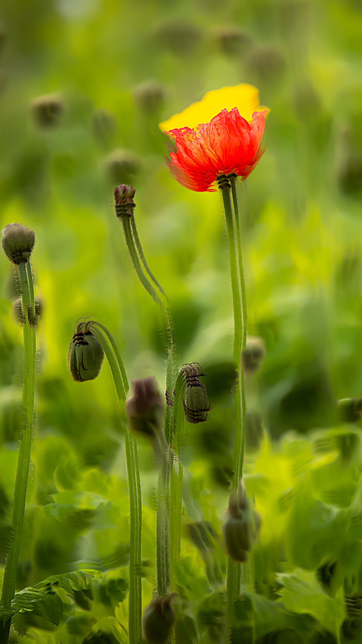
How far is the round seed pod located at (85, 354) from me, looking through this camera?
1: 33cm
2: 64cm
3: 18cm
1
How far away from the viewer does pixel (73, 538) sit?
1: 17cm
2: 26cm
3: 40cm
3
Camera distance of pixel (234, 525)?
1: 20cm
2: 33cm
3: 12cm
2
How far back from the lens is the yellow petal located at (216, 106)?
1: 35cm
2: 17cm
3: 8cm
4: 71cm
1
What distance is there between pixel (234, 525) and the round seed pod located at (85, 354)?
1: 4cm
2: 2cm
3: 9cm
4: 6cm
3
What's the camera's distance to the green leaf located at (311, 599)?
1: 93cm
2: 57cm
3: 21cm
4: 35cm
4
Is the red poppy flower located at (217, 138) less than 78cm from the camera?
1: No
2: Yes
2
